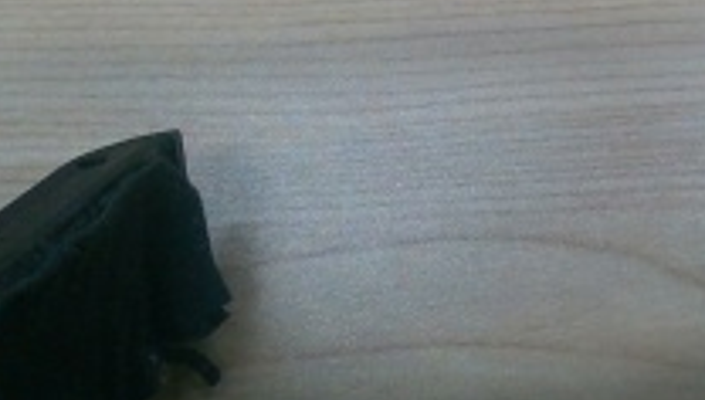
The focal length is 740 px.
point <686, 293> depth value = 10.5 cm
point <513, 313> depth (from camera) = 10.8 cm
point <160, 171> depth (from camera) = 8.7 cm
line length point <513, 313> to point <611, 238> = 1.9 cm
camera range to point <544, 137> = 11.2 cm
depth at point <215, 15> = 12.7 cm
